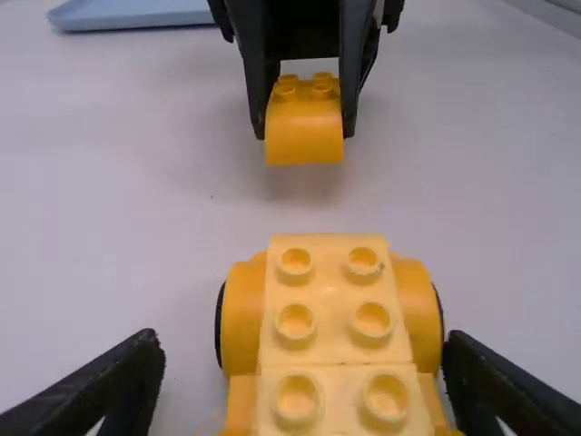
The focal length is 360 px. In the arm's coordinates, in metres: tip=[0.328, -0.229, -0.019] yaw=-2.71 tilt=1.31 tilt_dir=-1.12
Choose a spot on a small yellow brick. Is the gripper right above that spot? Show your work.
Small yellow brick: pixel (304, 136)
Spot straight below the gripper: (300, 350)
Gap right in the image ≈ 0.004 m
Gap up in the image ≈ 0.080 m
Image right, in the arm's axes = (cos(yaw), sin(yaw)) = (cos(-2.71), sin(-2.71)) = (-0.908, -0.418)
Image up, in the arm's axes = (-sin(yaw), cos(yaw)) = (0.418, -0.908)
Move = gap right × image right + gap up × image up = 0.004 × (-0.908, -0.418) + 0.080 × (0.418, -0.908) = (0.030, -0.074) m
Target = tip + move = (0.328, -0.229) + (0.030, -0.074) = (0.358, -0.303) m
Distance to move = √(0.030² + (-0.074)²) = 0.080 m
Lined up (within 0.02 m)? 0.080 ≥ 0.02, so no
